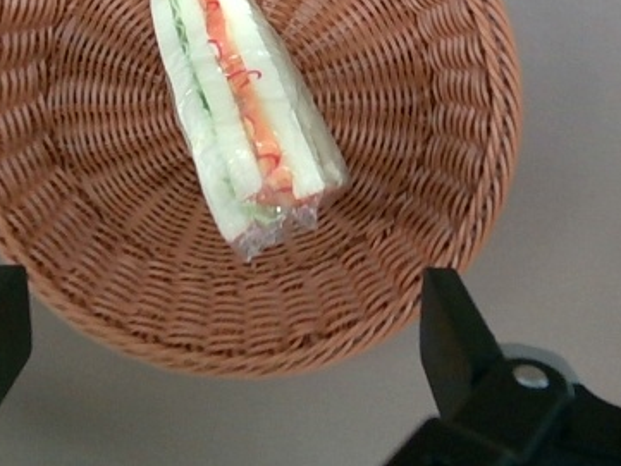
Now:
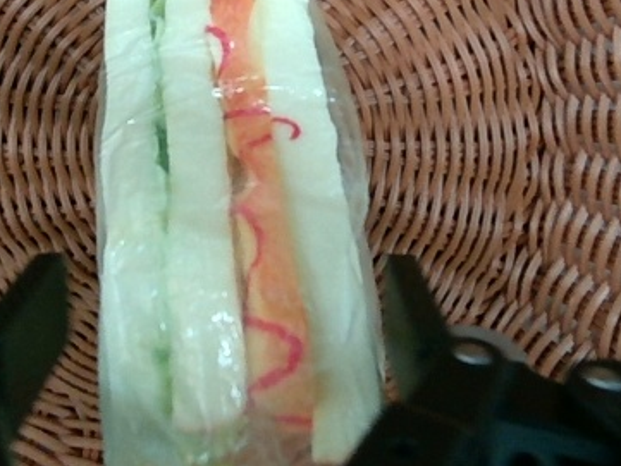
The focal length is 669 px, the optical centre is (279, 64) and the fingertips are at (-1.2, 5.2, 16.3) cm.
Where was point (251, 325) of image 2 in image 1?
[259, 157]
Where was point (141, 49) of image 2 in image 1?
[181, 60]
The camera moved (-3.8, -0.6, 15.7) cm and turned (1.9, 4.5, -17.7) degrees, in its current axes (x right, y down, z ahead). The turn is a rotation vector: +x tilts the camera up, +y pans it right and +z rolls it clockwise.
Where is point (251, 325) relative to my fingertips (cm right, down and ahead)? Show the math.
Same point in image 1: (259, 157)
Lens distortion: small
Corrected for the turn = (259, 157) rotated by (-1.9, -4.5, 17.7) degrees = (176, 161)
Parallax in y = 161 - 325 = -164 px
Pixels from centre = 161 - 64 = 97 px
Depth = (focal length * move down - pixels from centre * move ahead) / parallax = (669 * (-0.6) - 97 * 15.7) / (-164) = (-401.4 - 1522.9) / (-164) = -1924.3 / (-164) = 11.7 cm
Right of the camera = (x - centre x) * depth / focal length = (251 - 279) * 11.7 / 669 = -0.5 cm
Down from the camera = (y - centre y) * depth / focal length = (325 - 64) * 11.7 / 669 = 4.6 cm
Offset = (right, down, depth) - fingertips = (-0.5, 4.6, 11.7) - (-1.2, 5.2, 16.3) = (0.7, -0.6, -4.6) cm
If I closed now, would that point be between the fingertips? maybe
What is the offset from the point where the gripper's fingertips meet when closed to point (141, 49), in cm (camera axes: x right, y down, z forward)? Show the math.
Same point in image 1: (181, 60)
Lens distortion: small, but the parallax is too slight for a reliable depth
Depth by eye ≈ 15.1 cm
Right of the camera = (x - centre x) * depth / focal length = (141 - 279) * 15.1 / 669 = -3.1 cm
Down from the camera = (y - centre y) * depth / focal length = (49 - 64) * 15.1 / 669 = -0.3 cm
Offset = (right, down, depth) - fingertips = (-3.1, -0.3, 15.1) - (-1.2, 5.2, 16.3) = (-1.9, -5.5, -1.2) cm
If I closed now, would that point be between the fingertips? no
